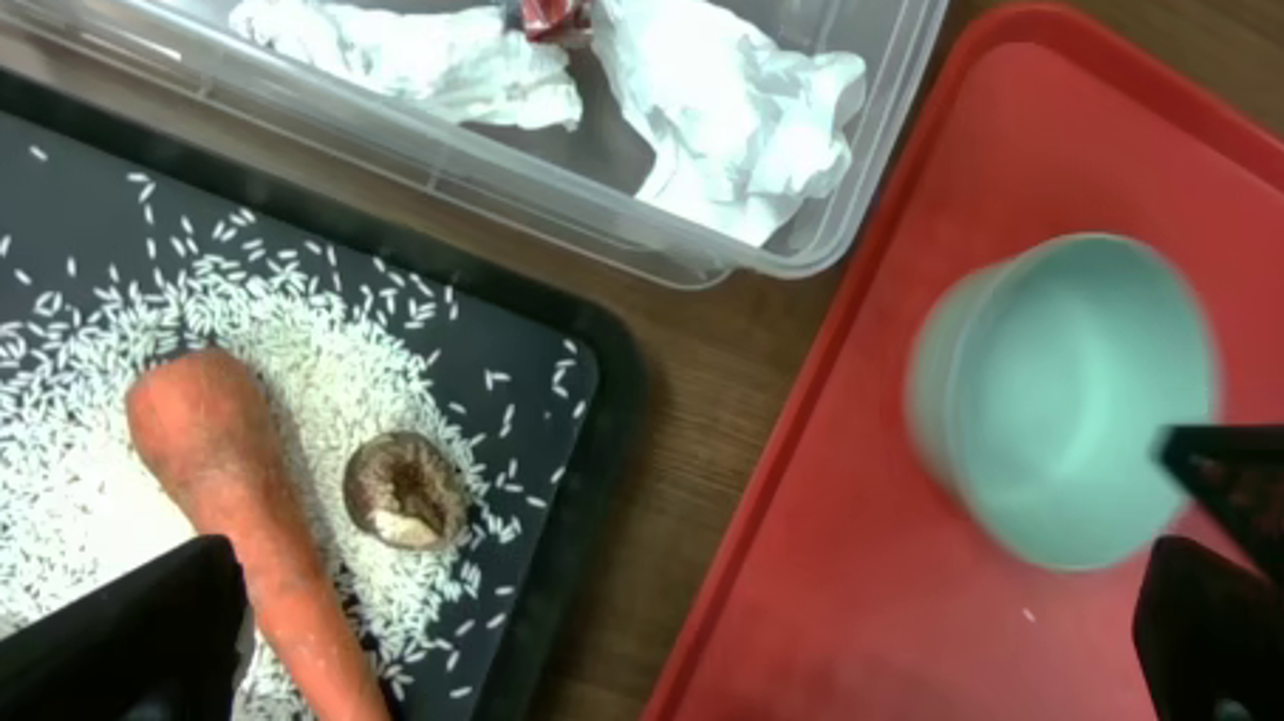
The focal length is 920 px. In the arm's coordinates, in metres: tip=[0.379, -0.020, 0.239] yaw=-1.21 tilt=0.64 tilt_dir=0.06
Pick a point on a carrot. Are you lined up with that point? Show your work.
Carrot: pixel (199, 417)
Going straight down, the gripper lands at: (546, 449)
Gap right in the image ≈ -0.107 m
Gap up in the image ≈ 0.011 m
Image right, in the arm's axes = (cos(yaw), sin(yaw)) = (cos(-1.21), sin(-1.21)) = (0.353, -0.936)
Image up, in the arm's axes = (-sin(yaw), cos(yaw)) = (0.936, 0.353)
Move = gap right × image right + gap up × image up = -0.107 × (0.353, -0.936) + 0.011 × (0.936, 0.353) = (-0.027, 0.104) m
New position = tip + move = (0.379, -0.020) + (-0.027, 0.104) = (0.352, 0.084) m
Distance to move = √((-0.027)² + 0.104²) = 0.107 m
Lined up (within 0.02 m)? 0.107 ≥ 0.02, so no
